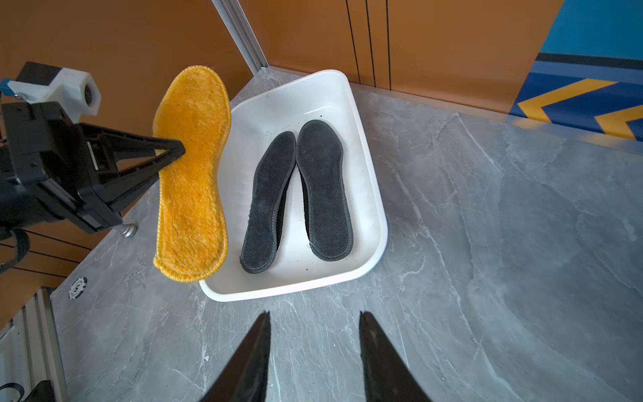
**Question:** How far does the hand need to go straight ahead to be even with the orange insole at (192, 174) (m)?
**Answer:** About 0.157 m along the axis.

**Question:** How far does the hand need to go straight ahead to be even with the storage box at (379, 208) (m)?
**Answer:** About 0.165 m along the axis.

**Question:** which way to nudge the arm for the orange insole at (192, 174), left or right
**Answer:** Left, that's it.

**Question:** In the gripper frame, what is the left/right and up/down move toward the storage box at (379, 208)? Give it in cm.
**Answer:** Aligning the claw with the storage box at (379, 208) in gripper coordinates takes 7.3 cm to the right and 3.9 cm down.

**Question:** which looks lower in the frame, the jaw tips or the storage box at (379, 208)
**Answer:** The jaw tips are lower in the frame.

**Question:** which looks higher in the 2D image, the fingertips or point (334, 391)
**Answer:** The fingertips are higher in the 2D image.

